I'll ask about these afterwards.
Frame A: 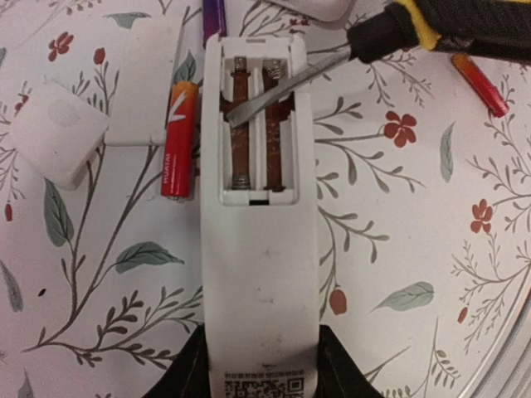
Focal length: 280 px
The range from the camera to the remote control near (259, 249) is 0.081 m.
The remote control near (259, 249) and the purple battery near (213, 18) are 0.098 m apart.
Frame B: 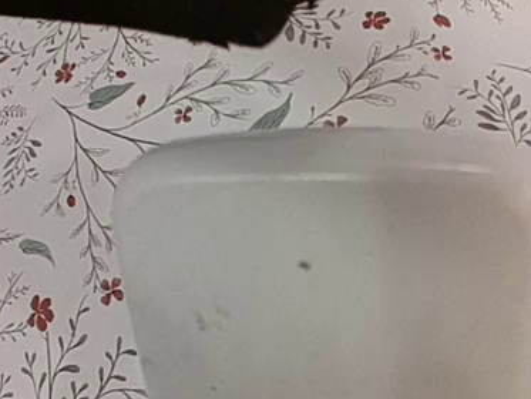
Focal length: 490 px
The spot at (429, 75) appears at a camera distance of 0.246 m.
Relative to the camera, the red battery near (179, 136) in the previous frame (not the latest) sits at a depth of 0.094 m.
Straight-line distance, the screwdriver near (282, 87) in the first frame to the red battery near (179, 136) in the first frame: 0.039 m.
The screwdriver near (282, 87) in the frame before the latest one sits 0.086 m from the camera.
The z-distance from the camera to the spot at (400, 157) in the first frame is 0.110 m.
